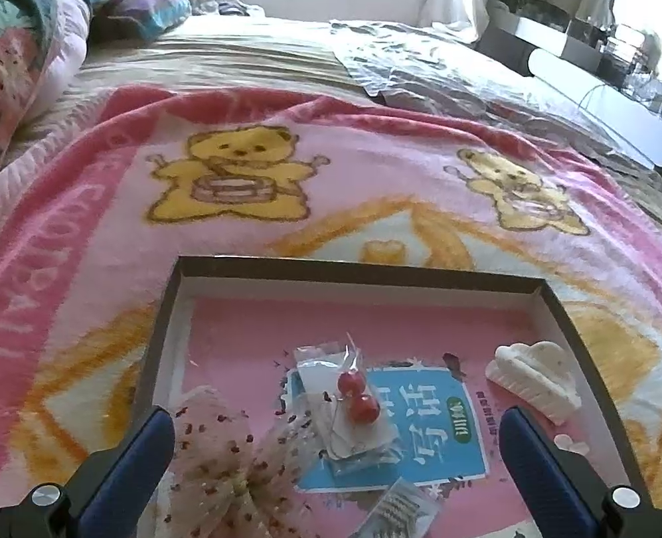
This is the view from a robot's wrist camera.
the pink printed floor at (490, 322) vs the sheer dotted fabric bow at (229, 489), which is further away pink printed floor
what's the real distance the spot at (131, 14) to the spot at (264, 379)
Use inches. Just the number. 43.0
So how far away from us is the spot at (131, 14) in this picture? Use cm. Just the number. 85.2
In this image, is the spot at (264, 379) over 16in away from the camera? no
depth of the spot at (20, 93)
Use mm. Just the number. 321
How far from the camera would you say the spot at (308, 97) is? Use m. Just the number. 0.588
